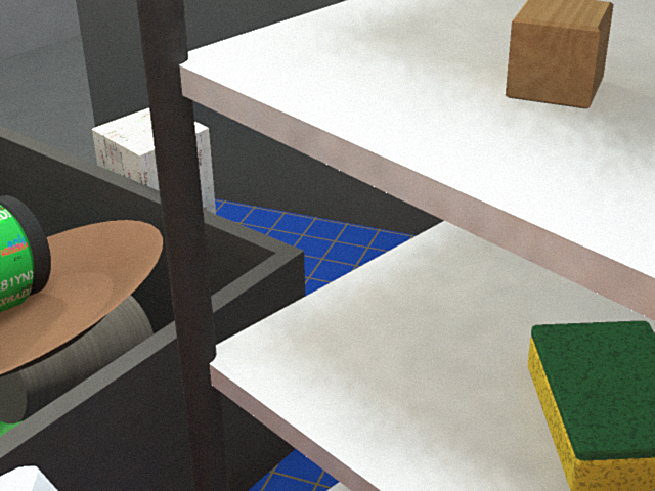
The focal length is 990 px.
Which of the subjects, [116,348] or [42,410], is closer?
[42,410]

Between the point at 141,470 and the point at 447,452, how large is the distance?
21.8cm

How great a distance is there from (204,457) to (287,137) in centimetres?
24.4

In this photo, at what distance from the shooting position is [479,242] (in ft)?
2.126

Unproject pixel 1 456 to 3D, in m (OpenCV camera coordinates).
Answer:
(-0.169, 0.110, 0.515)

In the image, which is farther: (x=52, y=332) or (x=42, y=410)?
(x=52, y=332)

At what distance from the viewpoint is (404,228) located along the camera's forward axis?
3.758 feet

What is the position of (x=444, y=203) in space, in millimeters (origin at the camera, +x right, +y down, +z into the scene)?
(42, -15, 358)

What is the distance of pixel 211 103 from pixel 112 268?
29.7cm

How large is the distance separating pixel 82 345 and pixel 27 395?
5.4cm

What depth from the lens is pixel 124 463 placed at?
1.959 ft

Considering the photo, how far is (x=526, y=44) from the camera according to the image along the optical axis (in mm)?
401

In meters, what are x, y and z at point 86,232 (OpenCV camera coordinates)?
(-0.185, -0.010, 0.760)

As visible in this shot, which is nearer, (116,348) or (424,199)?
(424,199)

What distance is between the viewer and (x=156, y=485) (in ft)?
2.066

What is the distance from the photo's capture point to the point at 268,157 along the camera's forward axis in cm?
116.4

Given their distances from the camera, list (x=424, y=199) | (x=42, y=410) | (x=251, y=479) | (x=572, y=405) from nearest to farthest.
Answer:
(x=424, y=199)
(x=572, y=405)
(x=42, y=410)
(x=251, y=479)

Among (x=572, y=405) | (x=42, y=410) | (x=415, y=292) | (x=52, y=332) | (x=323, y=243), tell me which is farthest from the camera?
(x=323, y=243)

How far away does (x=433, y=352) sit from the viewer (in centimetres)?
55.2

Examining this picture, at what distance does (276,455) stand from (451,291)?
21.9 cm

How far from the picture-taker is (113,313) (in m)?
0.734

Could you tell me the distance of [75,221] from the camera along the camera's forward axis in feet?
2.699

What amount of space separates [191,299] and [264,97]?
0.141 metres
